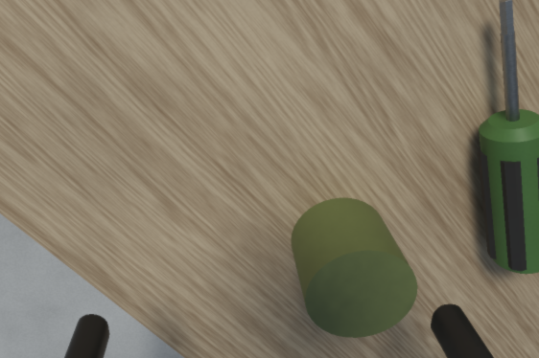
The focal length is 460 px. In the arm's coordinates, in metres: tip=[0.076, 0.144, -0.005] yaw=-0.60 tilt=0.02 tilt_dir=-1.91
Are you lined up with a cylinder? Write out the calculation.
Cylinder: pixel (351, 269)
Going straight down, the gripper lands at: (256, 218)
Offset right in the picture: about 0.028 m
Offset up in the picture: about 0.001 m
Picture right, in the arm's axes = (cos(yaw), sin(yaw)) = (cos(-0.60), sin(-0.60)) = (0.825, -0.565)
Picture up, in the arm's axes = (-sin(yaw), cos(yaw)) = (0.565, 0.825)
Move = offset right * picture right + offset up * picture up = 0.028 * (0.825, -0.565) + 0.001 * (0.565, 0.825) = (0.024, -0.015) m
Goal = tip + move = (0.076, 0.144) + (0.024, -0.015) = (0.100, 0.129) m
Distance to move = sqrt(0.024^2 + (-0.015)^2) = 0.028 m
Lined up (within 0.02 m)? 0.028 >= 0.02, so no
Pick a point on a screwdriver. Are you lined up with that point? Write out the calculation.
Screwdriver: pixel (510, 167)
Going straight down, the gripper lands at: (256, 218)
Offset right in the picture: about 0.080 m
Offset up in the picture: about 0.029 m
Picture right, in the arm's axes = (cos(yaw), sin(yaw)) = (cos(-0.60), sin(-0.60)) = (0.825, -0.565)
Picture up, in the arm's axes = (-sin(yaw), cos(yaw)) = (0.565, 0.825)
Move = offset right * picture right + offset up * picture up = 0.080 * (0.825, -0.565) + 0.029 * (0.565, 0.825) = (0.082, -0.021) m
Goal = tip + move = (0.076, 0.144) + (0.082, -0.021) = (0.158, 0.123) m
Distance to move = sqrt(0.082^2 + (-0.021)^2) = 0.085 m
Lined up (within 0.02 m)? 0.085 >= 0.02, so no
